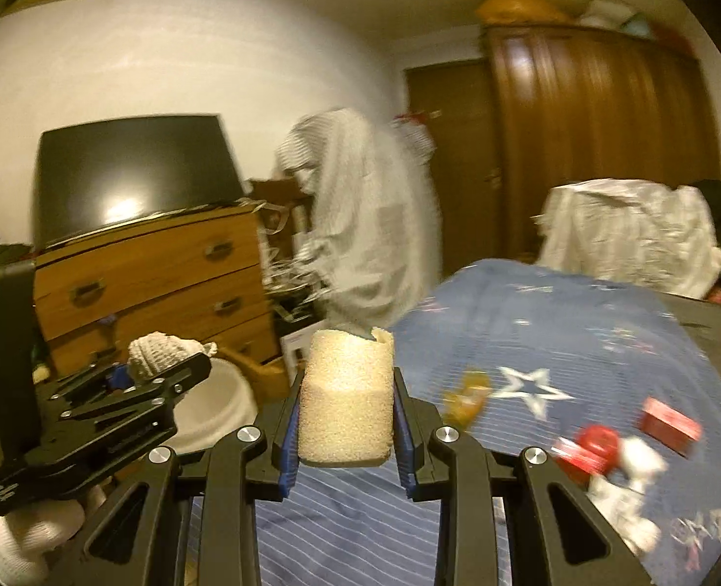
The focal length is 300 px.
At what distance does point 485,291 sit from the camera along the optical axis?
34.20 inches

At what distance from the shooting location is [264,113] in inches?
51.44

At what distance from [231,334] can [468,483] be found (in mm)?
974

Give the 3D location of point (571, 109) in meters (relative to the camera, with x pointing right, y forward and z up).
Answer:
(1.388, 1.329, 1.203)

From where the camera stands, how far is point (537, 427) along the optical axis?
13.69 inches

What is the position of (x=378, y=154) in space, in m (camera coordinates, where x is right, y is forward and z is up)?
(0.104, 1.542, 0.763)

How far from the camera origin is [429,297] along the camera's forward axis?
0.847m

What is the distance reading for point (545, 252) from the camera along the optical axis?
4.251ft

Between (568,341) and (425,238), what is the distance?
5.218ft

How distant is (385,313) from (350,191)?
1.983 feet

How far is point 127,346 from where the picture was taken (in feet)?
2.065

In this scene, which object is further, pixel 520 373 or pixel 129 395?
pixel 520 373

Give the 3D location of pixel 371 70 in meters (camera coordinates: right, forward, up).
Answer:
(0.107, 1.997, 1.836)

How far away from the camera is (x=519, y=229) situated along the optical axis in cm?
180.4

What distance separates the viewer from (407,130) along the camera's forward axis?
219.7cm

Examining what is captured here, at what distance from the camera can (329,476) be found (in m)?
0.294

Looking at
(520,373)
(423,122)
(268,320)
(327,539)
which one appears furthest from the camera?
(423,122)

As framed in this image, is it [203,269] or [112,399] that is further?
[203,269]

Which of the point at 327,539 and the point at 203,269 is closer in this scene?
the point at 327,539

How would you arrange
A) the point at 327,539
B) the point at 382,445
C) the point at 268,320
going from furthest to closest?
the point at 268,320, the point at 327,539, the point at 382,445

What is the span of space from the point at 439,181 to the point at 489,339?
2194 millimetres

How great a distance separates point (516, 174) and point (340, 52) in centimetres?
150.8

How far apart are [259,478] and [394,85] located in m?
3.004
